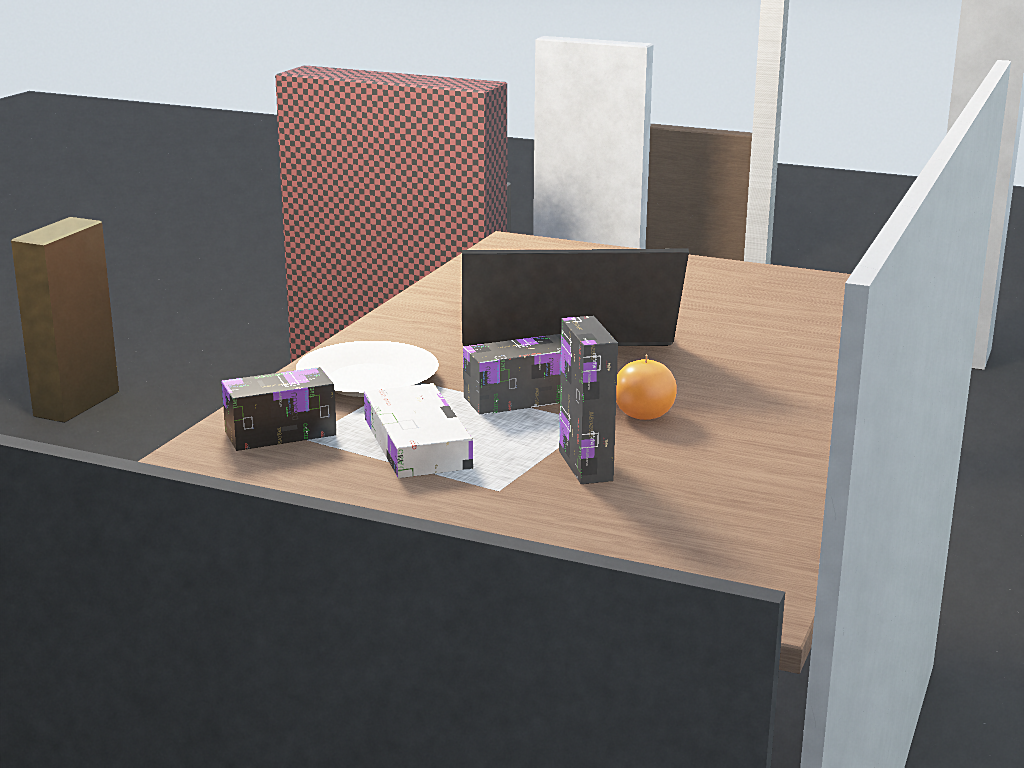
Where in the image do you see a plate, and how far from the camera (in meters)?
[371, 365], 2.040 meters

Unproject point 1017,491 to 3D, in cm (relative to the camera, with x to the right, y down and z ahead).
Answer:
(112.7, 24.0, 330.8)

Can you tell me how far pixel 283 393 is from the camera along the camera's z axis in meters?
1.781

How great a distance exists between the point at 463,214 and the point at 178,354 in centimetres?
97.9

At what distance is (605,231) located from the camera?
13.778ft

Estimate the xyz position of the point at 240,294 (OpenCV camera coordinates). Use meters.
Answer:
(-0.835, -0.275, 4.564)

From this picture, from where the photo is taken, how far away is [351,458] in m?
1.768

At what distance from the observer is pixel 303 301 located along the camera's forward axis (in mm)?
3895

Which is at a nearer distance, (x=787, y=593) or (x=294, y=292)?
(x=787, y=593)

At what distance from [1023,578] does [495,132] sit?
158.6 centimetres

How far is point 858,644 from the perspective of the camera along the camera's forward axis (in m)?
1.536

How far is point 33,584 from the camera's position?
4.909 feet

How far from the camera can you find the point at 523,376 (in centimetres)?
189.2

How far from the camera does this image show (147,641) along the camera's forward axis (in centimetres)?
146.1

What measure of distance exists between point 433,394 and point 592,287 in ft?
1.013

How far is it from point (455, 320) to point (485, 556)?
99.2cm

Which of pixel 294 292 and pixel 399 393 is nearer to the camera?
pixel 399 393

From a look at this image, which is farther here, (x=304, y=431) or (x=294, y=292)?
(x=294, y=292)
